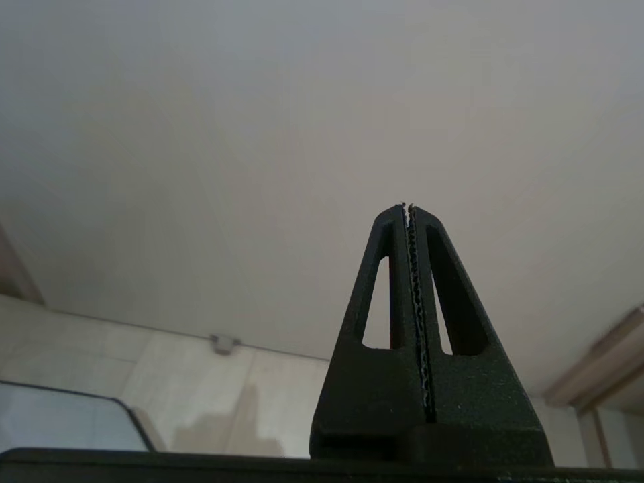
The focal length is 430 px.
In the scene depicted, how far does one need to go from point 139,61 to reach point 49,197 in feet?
0.873

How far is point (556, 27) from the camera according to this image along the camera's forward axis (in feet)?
1.079

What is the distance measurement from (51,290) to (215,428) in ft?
1.183

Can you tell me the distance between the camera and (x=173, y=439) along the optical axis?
0.746 m

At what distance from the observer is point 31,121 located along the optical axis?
498 millimetres

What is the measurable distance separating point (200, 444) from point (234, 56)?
62.3cm

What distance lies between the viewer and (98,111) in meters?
0.473

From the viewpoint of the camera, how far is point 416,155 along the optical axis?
44.3 centimetres

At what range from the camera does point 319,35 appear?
0.368 m

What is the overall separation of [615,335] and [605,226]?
24.9 centimetres

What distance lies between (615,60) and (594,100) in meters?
0.038

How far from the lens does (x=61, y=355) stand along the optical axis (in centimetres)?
82.5

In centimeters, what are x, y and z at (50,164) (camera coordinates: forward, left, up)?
(54.1, 31.9, 9.1)

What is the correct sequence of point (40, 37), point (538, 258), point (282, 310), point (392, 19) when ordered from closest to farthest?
point (392, 19) → point (40, 37) → point (538, 258) → point (282, 310)

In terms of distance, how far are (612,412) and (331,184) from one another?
0.691 metres

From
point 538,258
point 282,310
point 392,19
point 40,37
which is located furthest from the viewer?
point 282,310

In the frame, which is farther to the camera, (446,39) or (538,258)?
(538,258)

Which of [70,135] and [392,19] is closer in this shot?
[392,19]

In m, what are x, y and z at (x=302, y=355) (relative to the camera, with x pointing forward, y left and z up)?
(0.802, 0.034, -0.210)

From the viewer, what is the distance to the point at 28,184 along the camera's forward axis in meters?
0.574

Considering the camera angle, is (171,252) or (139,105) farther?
(171,252)

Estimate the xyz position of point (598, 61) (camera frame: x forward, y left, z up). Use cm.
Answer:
(34.2, -23.2, 15.2)

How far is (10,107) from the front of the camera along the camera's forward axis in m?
0.489
